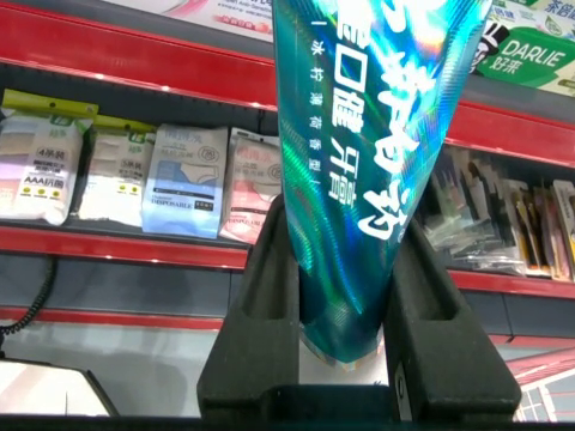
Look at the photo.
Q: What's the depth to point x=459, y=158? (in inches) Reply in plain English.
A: From the viewpoint of this photo, point x=459, y=158 is 34.0 inches away.
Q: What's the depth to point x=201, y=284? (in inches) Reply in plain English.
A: From the viewpoint of this photo, point x=201, y=284 is 40.8 inches away.
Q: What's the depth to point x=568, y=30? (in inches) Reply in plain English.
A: From the viewpoint of this photo, point x=568, y=30 is 13.4 inches away.
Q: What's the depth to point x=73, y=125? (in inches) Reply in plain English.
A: From the viewpoint of this photo, point x=73, y=125 is 26.7 inches away.
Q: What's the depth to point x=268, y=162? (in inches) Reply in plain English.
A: From the viewpoint of this photo, point x=268, y=162 is 28.6 inches away.
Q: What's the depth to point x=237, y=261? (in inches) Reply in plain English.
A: From the viewpoint of this photo, point x=237, y=261 is 27.2 inches away.
